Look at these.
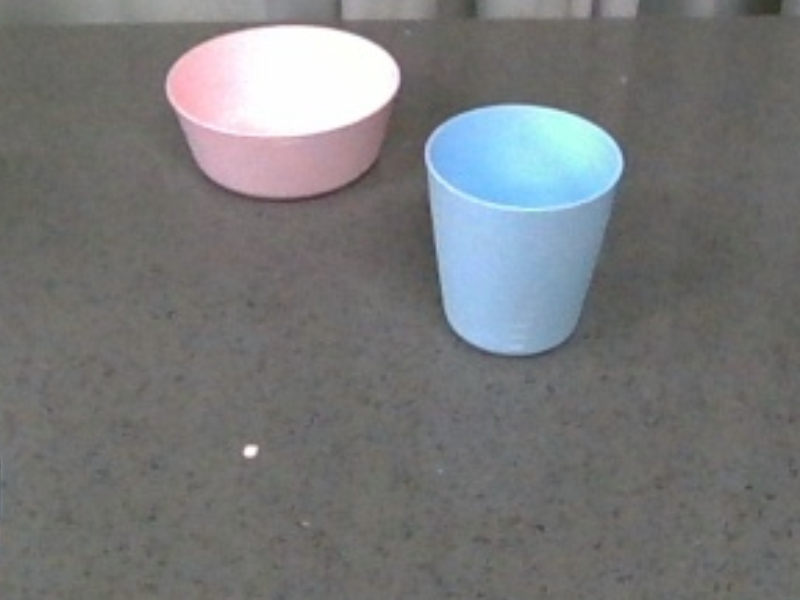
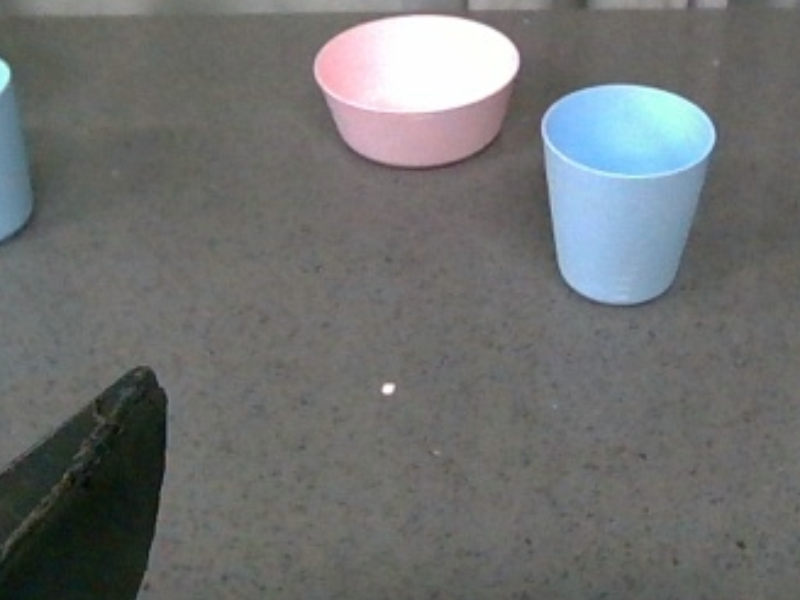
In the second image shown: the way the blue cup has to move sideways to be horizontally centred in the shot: left.
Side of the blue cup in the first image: right.
